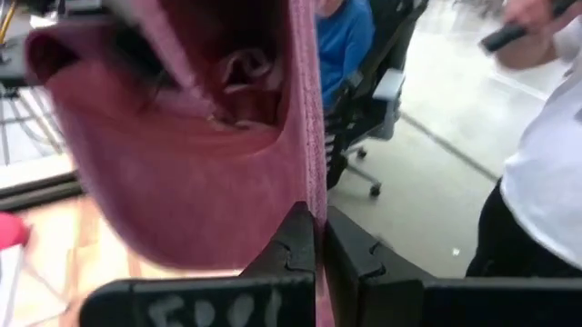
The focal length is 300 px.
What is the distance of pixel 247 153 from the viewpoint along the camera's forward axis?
0.151 meters

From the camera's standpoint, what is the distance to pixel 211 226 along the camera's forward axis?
158 millimetres

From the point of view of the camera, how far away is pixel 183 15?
5.61 inches

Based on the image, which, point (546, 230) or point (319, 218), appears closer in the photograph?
point (319, 218)

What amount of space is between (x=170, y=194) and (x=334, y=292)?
108mm

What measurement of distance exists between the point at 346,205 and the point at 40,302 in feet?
4.677

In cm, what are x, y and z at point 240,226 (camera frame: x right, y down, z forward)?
(-2.8, 3.2, 15.7)

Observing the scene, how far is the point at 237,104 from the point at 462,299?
5.61 inches

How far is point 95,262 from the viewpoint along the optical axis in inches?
21.18

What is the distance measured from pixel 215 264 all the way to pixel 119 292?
0.132m

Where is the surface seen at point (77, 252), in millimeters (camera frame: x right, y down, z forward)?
(-408, 162, 551)

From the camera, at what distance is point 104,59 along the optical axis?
0.468 ft

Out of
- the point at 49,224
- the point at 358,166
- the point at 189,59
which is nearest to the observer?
the point at 189,59

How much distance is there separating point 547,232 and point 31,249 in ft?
3.456

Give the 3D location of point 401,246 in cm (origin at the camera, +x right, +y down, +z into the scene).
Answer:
(55.7, 41.5, 151.6)

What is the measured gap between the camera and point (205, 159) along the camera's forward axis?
15.2 centimetres

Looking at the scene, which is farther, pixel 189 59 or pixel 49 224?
pixel 49 224

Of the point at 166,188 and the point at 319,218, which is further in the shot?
the point at 166,188

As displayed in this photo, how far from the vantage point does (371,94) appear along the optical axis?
125.9 centimetres

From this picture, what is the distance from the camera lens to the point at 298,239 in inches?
2.96

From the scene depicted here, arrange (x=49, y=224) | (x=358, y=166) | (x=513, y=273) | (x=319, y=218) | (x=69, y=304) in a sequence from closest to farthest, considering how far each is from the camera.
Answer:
(x=319, y=218) < (x=69, y=304) < (x=49, y=224) < (x=513, y=273) < (x=358, y=166)

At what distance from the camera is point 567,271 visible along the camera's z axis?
625mm

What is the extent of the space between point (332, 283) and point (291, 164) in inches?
2.69
